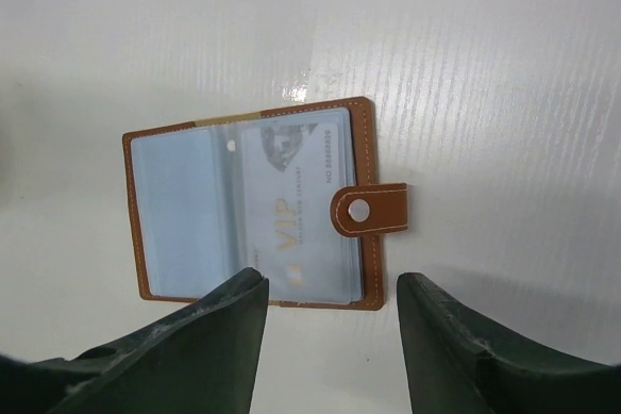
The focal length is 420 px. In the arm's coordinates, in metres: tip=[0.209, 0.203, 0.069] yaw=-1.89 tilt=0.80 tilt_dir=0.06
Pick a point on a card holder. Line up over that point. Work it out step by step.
Card holder: at (381, 202)
Where the gripper would land: (376, 248)
Error right in the picture ≈ 0.007 m
Error up in the picture ≈ 0.023 m
Picture right, in the arm's axes = (cos(yaw), sin(yaw)) = (cos(-1.89), sin(-1.89)) = (-0.314, -0.949)
Picture up, in the arm's axes = (-sin(yaw), cos(yaw)) = (0.949, -0.314)
Move = error right · picture right + error up · picture up = 0.007 · (-0.314, -0.949) + 0.023 · (0.949, -0.314) = (0.020, -0.014) m
New position = tip + move = (0.209, 0.203) + (0.020, -0.014) = (0.229, 0.189) m
Distance to move = √(0.020² + (-0.014)²) = 0.024 m
Lined up to begin with (within 0.02 m)? 0.024 ≥ 0.02, so no
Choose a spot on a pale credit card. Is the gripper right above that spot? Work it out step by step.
Pale credit card: at (294, 156)
Where the gripper would land: (376, 248)
Error right in the picture ≈ -0.044 m
Error up in the picture ≈ 0.044 m
Picture right, in the arm's axes = (cos(yaw), sin(yaw)) = (cos(-1.89), sin(-1.89)) = (-0.314, -0.949)
Picture up, in the arm's axes = (-sin(yaw), cos(yaw)) = (0.949, -0.314)
Move = error right · picture right + error up · picture up = -0.044 · (-0.314, -0.949) + 0.044 · (0.949, -0.314) = (0.056, 0.028) m
New position = tip + move = (0.209, 0.203) + (0.056, 0.028) = (0.265, 0.231) m
Distance to move = √(0.056² + 0.028²) = 0.063 m
Lined up (within 0.02 m)? 0.063 ≥ 0.02, so no
